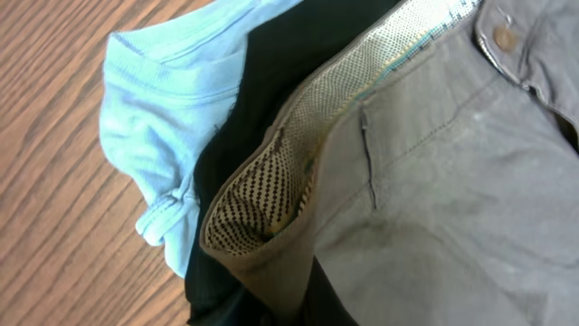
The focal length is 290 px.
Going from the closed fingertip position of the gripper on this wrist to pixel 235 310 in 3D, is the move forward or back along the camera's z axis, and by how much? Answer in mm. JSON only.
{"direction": "back", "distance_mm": 36}

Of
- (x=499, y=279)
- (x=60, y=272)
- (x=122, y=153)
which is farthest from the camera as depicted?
(x=499, y=279)

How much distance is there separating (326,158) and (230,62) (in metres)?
0.078

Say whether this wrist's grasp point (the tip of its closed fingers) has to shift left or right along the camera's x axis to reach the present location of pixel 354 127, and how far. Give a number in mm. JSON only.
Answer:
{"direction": "right", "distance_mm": 40}

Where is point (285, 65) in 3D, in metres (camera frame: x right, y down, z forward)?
(-0.001, -0.054, 0.164)

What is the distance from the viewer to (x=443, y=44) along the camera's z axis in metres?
0.175

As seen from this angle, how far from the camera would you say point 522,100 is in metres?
0.186

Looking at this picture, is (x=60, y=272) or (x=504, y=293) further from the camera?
(x=504, y=293)

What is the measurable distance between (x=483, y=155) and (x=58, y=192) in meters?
0.266

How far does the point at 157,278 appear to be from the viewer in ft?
0.610

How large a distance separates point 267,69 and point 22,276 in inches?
7.67

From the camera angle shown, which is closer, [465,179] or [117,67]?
[117,67]

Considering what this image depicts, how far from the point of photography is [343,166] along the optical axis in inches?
6.96

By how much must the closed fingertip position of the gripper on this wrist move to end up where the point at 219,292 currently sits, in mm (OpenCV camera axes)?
(-39, 42, 76)

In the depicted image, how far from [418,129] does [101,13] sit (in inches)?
7.81

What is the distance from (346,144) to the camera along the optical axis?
17.6 centimetres

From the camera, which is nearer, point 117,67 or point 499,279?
point 117,67

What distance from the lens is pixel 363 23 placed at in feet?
0.534

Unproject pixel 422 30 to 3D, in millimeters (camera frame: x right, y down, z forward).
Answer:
(78, -76, 168)

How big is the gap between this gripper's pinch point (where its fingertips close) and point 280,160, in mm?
59

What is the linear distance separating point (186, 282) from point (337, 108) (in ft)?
0.446

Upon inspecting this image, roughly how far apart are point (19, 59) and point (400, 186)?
23.6cm

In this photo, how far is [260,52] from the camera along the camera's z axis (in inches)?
6.52

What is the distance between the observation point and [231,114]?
0.166m

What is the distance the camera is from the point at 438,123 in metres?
0.182

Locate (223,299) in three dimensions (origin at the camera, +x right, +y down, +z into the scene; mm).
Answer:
(-37, 80, 170)

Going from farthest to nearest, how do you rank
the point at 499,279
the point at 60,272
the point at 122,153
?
the point at 499,279 > the point at 60,272 > the point at 122,153
